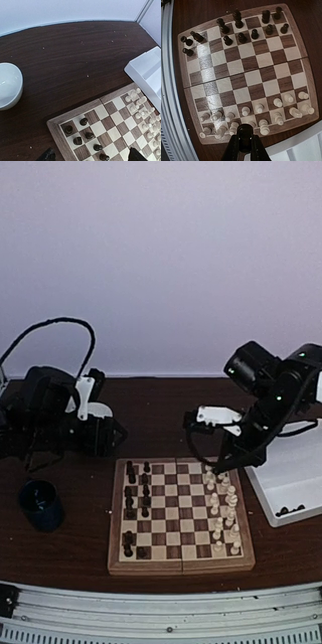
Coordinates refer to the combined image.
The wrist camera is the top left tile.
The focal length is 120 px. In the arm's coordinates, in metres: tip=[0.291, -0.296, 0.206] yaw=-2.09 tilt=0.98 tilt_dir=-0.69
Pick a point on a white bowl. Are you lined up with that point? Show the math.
White bowl: at (0, 86)
Where the gripper would land, going straight down: (71, 155)
Gap right in the picture ≈ -0.202 m
Gap up in the picture ≈ 0.137 m
Picture right, in the arm's axes = (cos(yaw), sin(yaw)) = (cos(-2.09), sin(-2.09)) = (-0.496, -0.868)
Picture up, in the arm's axes = (-sin(yaw), cos(yaw)) = (0.868, -0.496)
Move = gap right × picture right + gap up × picture up = -0.202 × (-0.496, -0.868) + 0.137 × (0.868, -0.496) = (0.219, 0.107) m
Goal = tip + move = (0.291, -0.296) + (0.219, 0.107) = (0.510, -0.189) m
Length of the move = √(0.219² + 0.107²) = 0.244 m
Lined up (within 0.02 m)? 0.244 ≥ 0.02, so no
